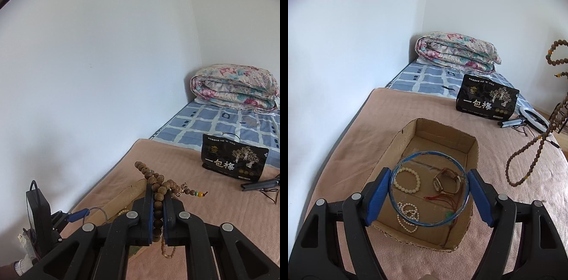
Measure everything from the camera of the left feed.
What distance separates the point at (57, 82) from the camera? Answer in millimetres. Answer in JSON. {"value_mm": 377}
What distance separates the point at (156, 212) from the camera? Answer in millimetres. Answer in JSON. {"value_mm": 92}
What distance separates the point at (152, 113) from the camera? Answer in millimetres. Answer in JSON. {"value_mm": 795}
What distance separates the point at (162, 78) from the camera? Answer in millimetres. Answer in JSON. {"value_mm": 794}
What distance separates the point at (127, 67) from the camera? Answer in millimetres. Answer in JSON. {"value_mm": 582}
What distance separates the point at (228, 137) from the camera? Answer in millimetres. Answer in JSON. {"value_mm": 629}
